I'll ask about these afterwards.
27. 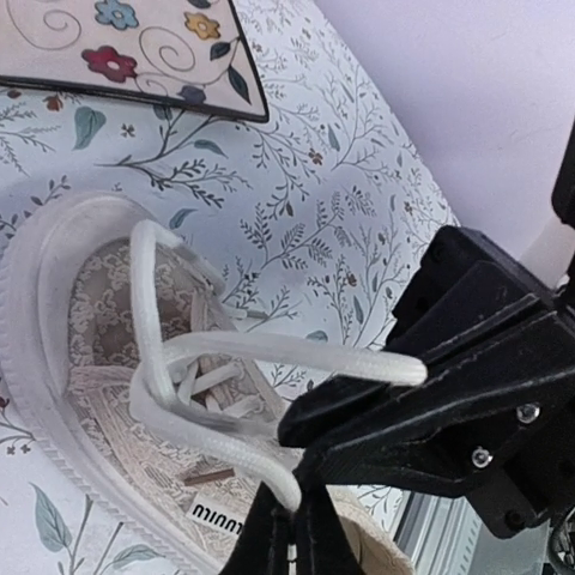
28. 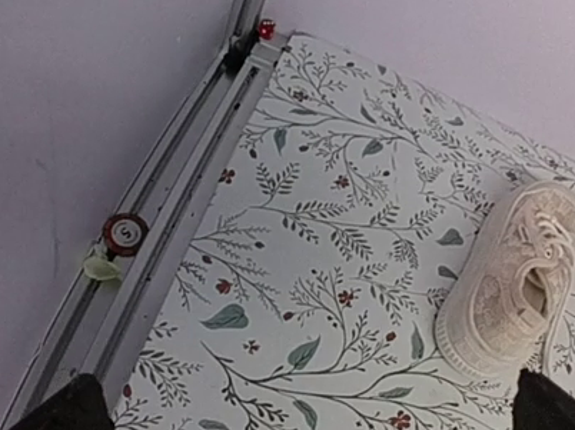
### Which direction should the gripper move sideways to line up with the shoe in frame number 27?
left

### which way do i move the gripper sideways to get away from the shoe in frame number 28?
left

